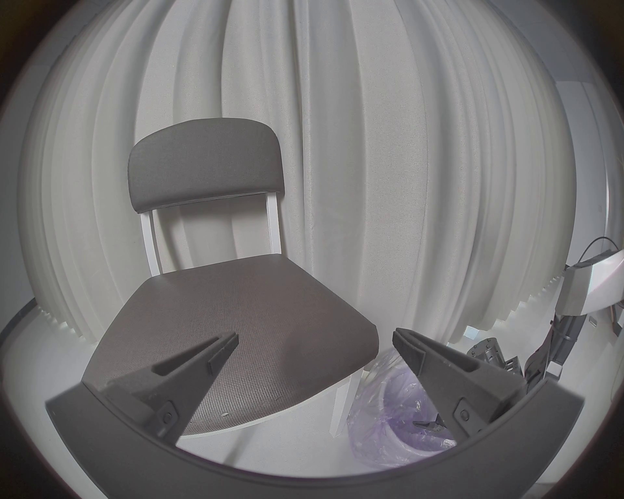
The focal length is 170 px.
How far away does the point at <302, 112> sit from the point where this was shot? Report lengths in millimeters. About 249mm.
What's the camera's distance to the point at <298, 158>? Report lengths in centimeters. About 35.2cm.
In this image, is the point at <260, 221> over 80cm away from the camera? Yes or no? No.
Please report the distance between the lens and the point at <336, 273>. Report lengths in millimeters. About 381mm.
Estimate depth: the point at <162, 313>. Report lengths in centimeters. About 18.9cm.
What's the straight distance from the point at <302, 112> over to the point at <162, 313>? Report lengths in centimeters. About 40.2cm.
